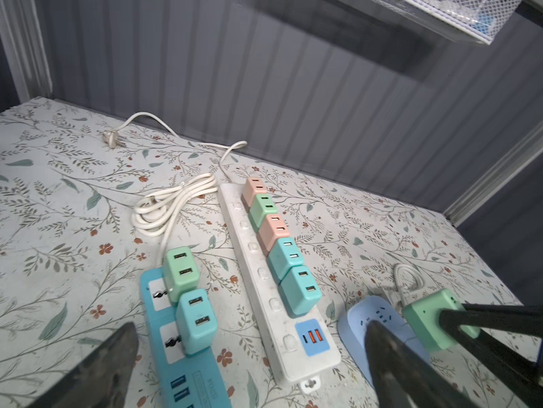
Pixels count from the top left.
Give me the direct distance from the spot at pixel (404, 301) to the spot at pixel (13, 157). Use millimetres. No need to be exact. Digits only.
676
Please tell me the depth of the spot at pixel (400, 321) as seen from the camera. Use millimetres. No need to be exact. Digits only.
344
Tell me which of the spot at pixel (310, 146) and the spot at pixel (13, 157) sits nearer to the lens.
spot at pixel (13, 157)
The spot at pixel (514, 213) — depth (millimetres)? No need to be exact. Digits only.
676
